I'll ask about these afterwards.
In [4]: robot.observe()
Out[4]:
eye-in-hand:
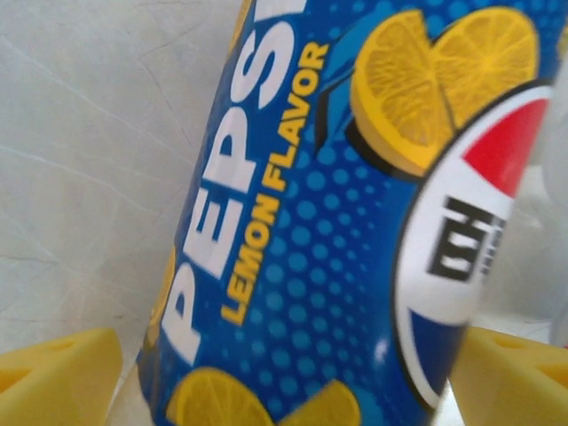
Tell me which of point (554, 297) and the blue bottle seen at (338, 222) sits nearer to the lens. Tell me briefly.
The blue bottle seen at (338, 222).
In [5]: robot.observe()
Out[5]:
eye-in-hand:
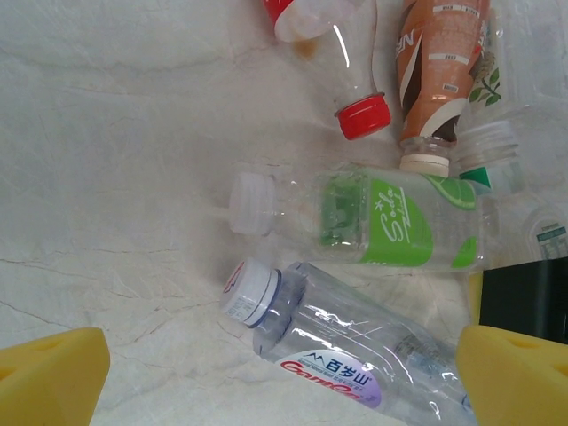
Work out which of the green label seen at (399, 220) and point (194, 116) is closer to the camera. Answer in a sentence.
Pretty sure it's the green label seen at (399, 220).
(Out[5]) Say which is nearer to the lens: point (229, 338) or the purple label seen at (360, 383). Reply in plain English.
The purple label seen at (360, 383), by the look of it.
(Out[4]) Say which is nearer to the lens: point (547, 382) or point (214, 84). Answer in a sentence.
It's point (547, 382).
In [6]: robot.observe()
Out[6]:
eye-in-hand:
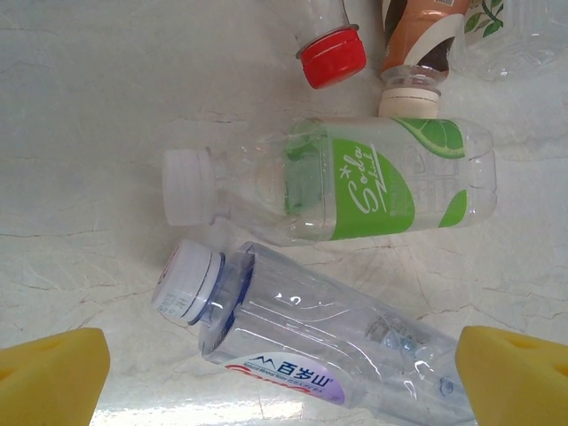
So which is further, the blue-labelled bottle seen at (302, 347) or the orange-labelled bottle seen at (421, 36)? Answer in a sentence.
The orange-labelled bottle lies farther out.
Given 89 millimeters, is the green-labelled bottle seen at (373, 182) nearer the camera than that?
No
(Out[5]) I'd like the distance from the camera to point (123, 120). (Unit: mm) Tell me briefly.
Close to 197 millimeters.
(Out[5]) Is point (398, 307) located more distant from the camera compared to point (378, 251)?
Yes
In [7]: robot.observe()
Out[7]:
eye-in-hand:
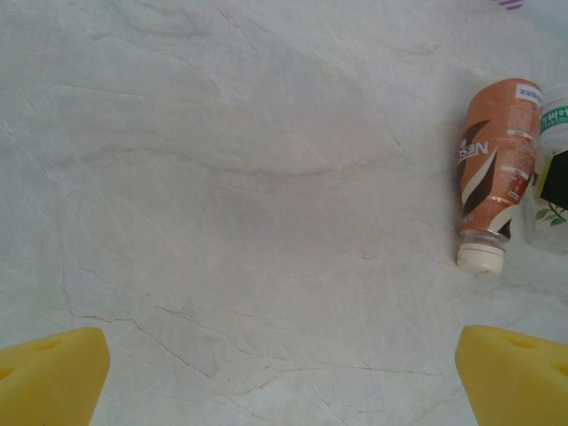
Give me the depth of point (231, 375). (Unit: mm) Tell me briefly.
Depth: 222 millimeters.
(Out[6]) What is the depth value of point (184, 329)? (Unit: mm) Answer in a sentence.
Its depth is about 175 millimeters.
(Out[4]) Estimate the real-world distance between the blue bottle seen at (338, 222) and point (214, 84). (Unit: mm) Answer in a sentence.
I get 61 millimeters.
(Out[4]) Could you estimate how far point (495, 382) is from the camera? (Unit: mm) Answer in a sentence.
The depth is 73 millimeters.
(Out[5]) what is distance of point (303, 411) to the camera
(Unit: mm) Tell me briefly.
Somewhere near 210 millimeters.
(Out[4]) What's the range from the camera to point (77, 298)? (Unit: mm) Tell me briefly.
Close to 99 millimeters.
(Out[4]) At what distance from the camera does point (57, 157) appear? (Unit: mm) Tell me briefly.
Looks like 95 millimeters.
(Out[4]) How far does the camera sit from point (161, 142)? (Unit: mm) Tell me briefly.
Roughly 97 millimeters from the viewpoint.
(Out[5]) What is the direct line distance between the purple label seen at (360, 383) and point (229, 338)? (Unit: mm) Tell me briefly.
~76 millimeters
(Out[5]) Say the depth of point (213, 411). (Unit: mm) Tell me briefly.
Looks like 193 millimeters.
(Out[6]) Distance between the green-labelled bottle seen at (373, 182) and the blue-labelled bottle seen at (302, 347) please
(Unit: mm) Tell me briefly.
About 74 millimeters.
